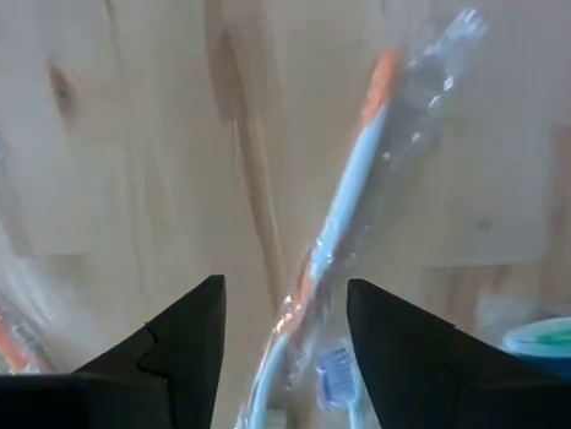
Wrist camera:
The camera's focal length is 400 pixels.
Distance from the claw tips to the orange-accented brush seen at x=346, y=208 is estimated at five centimetres.
